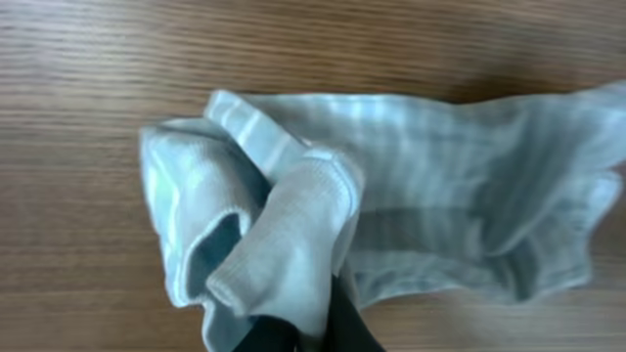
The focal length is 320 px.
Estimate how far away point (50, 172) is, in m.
0.135
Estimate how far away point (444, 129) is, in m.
0.144
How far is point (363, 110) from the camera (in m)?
0.139
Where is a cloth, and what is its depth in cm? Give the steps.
Position in the image: (492, 187)
Edge pixels: (153, 222), (605, 212)
Apparent span = √((605 − 153)² + (222 − 212)²) = 452 px
Real span ≈ 22.0 cm
Depth = focal length × real span / apparent span = 320 × 22.0 / 452 = 15.6 cm
